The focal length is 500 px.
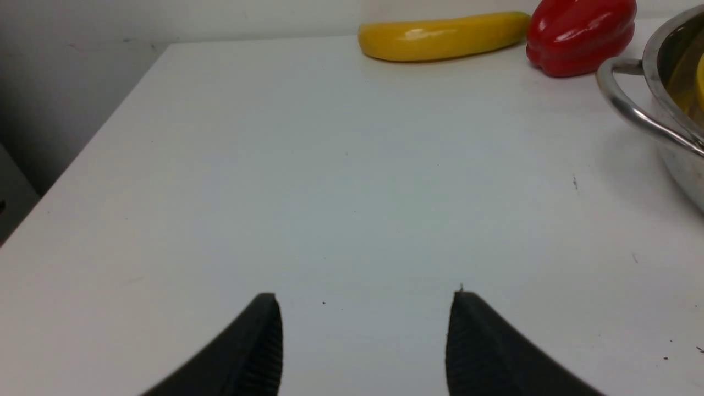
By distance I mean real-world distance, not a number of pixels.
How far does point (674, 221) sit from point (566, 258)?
7.7cm

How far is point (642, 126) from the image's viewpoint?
0.26 m

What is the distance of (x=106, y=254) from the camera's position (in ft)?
1.07

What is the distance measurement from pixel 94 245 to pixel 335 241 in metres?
0.16

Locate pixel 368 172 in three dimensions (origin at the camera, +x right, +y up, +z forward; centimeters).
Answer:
(1.1, 2.3, 36.7)

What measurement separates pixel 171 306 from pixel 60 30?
0.46 m

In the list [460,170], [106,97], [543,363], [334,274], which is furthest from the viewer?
[106,97]

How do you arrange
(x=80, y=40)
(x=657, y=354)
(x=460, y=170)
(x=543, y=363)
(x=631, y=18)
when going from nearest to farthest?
(x=543, y=363), (x=657, y=354), (x=460, y=170), (x=631, y=18), (x=80, y=40)

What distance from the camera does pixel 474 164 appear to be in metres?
0.36

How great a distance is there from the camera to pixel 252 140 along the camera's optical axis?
412mm

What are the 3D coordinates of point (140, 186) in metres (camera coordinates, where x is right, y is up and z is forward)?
(-0.162, 0.014, 0.378)

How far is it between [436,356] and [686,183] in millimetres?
184

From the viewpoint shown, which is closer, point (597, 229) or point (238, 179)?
point (597, 229)

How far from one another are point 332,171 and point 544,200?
5.92 inches

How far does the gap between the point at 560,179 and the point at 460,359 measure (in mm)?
273

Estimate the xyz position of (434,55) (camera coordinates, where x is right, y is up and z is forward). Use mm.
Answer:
(76, 143, 476)

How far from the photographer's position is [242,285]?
29.8 centimetres

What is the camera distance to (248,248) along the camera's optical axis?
12.60 inches

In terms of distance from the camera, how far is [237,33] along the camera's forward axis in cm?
57.0

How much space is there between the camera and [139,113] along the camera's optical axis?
46.2cm

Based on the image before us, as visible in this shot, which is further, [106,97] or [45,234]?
[106,97]

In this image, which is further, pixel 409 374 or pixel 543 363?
pixel 409 374

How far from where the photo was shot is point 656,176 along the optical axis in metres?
0.34
